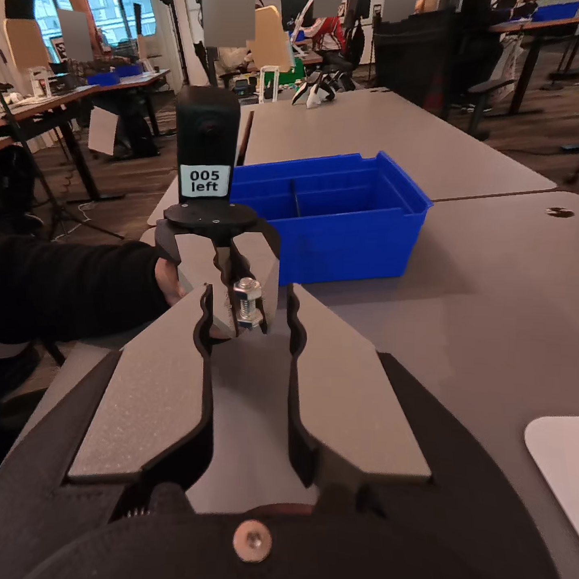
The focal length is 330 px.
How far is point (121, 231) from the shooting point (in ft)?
7.615

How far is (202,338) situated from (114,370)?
2.7 centimetres

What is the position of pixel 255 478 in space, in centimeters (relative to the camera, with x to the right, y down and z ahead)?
(-3.0, 15.3, 24.8)

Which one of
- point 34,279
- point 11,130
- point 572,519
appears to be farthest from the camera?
point 11,130

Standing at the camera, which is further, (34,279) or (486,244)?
(486,244)

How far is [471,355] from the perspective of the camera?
1.140ft

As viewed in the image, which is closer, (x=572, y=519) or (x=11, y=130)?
(x=572, y=519)

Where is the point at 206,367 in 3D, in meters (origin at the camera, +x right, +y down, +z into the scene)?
(-0.024, 0.022, 0.085)

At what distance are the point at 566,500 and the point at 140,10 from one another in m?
5.909

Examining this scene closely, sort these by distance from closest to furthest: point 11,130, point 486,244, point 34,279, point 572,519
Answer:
point 572,519
point 34,279
point 486,244
point 11,130

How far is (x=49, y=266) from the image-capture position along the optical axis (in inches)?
14.12

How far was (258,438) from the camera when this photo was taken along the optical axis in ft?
0.900

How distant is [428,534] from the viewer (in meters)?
0.054

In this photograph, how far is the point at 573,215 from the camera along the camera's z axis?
1.863ft

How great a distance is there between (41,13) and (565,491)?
6641 mm

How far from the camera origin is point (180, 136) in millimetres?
239

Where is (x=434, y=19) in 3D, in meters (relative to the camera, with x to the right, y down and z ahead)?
(0.585, -1.126, 1.579)

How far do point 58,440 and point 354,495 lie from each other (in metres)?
0.062

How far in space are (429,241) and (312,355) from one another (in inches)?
19.08

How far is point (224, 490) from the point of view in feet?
0.786

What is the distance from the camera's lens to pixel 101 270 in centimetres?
35.4

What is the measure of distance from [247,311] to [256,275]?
37mm
